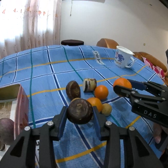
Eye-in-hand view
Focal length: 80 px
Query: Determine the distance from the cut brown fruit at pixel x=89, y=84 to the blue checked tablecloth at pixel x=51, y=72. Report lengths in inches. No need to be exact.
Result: About 6 inches apart.
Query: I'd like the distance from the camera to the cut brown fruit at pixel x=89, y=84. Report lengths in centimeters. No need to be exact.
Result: Around 19 centimeters.
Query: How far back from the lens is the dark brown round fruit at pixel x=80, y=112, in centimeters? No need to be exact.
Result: Its depth is about 10 centimeters.
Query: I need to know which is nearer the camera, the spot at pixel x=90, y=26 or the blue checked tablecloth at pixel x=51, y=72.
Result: The nearer one is the blue checked tablecloth at pixel x=51, y=72.
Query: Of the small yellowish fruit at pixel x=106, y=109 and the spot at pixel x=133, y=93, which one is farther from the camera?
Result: The small yellowish fruit at pixel x=106, y=109 is more distant.
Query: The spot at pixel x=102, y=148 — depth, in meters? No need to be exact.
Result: Close to 0.10 meters.
